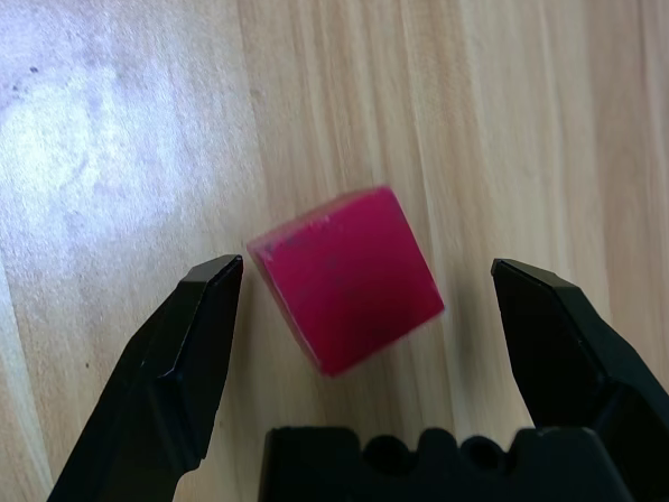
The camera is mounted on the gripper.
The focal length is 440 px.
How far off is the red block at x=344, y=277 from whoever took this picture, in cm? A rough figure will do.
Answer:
12 centimeters.
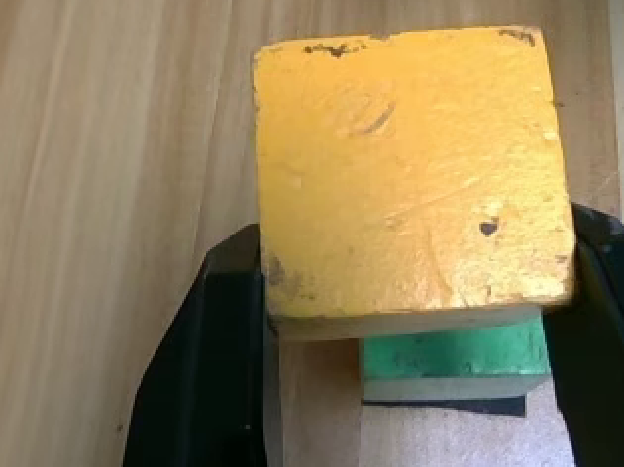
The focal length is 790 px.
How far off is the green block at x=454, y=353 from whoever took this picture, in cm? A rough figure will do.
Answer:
16 centimeters.
